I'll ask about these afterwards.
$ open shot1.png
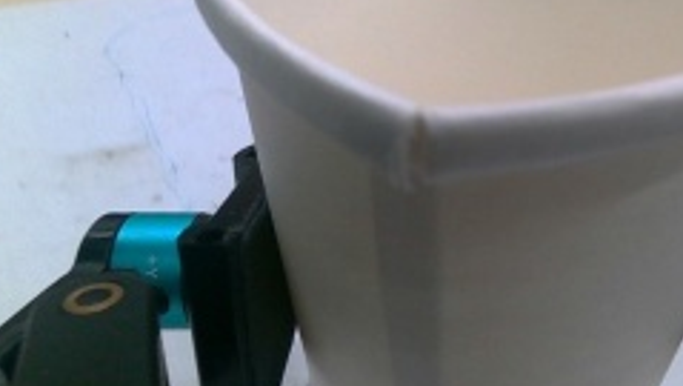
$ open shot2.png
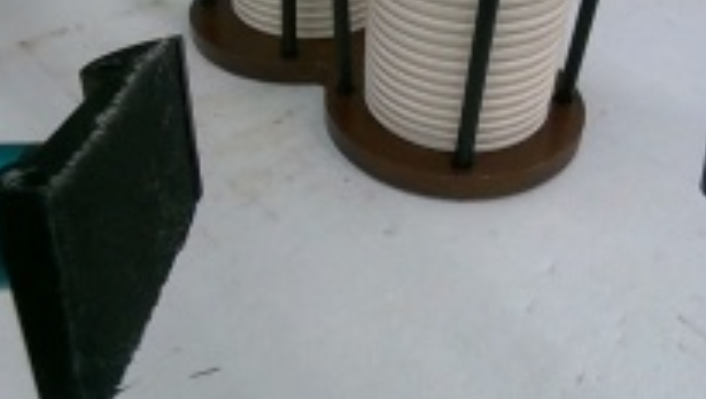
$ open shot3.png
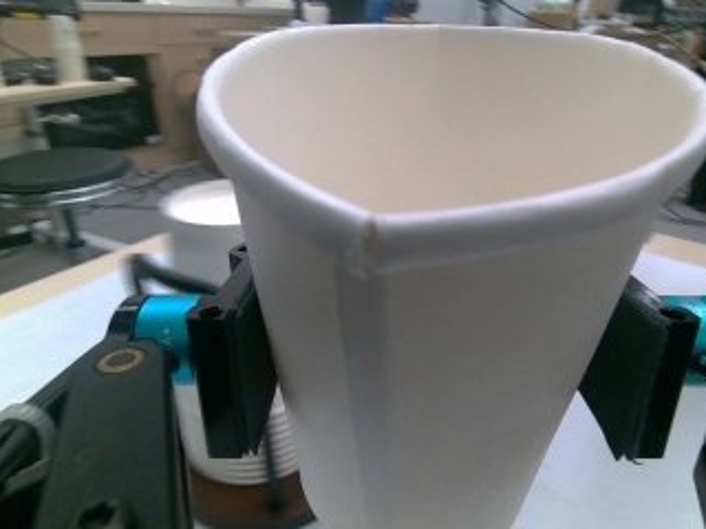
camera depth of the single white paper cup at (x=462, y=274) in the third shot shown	0.05 m.
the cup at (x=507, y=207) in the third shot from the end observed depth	0.05 m.
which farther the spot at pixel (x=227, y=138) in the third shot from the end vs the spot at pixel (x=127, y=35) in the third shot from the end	The spot at pixel (x=127, y=35) in the third shot from the end.
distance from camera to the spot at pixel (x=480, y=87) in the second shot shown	0.25 m.
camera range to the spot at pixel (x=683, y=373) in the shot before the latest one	0.22 m.
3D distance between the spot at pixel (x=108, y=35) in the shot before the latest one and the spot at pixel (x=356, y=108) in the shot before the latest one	0.14 m.
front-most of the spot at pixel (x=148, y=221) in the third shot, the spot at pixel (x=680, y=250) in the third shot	The spot at pixel (x=680, y=250) in the third shot.
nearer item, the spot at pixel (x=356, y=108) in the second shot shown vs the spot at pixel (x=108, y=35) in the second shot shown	The spot at pixel (x=356, y=108) in the second shot shown.
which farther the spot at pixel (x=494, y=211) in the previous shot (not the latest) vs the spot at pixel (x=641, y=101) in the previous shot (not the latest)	The spot at pixel (x=641, y=101) in the previous shot (not the latest).
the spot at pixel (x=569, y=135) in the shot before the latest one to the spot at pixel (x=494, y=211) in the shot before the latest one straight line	0.05 m.
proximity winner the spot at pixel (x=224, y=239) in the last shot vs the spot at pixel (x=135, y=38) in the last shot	The spot at pixel (x=224, y=239) in the last shot.
